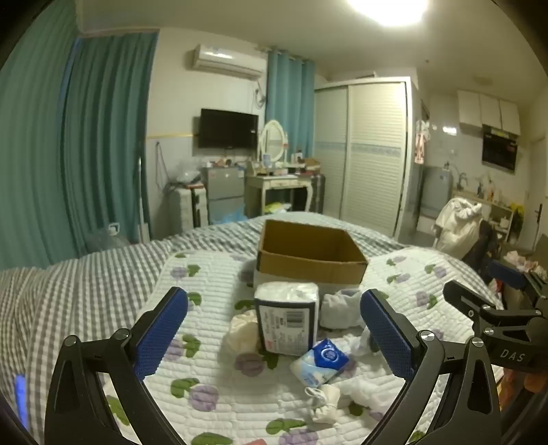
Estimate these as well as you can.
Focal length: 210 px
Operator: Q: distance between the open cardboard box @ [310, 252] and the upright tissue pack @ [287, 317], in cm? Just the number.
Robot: 31.9
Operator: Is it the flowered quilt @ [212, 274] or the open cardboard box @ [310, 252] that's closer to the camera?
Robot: flowered quilt
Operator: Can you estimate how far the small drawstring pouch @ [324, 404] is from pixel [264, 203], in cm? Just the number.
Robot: 209.6
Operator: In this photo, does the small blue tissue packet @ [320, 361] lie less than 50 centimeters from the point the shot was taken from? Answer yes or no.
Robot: yes
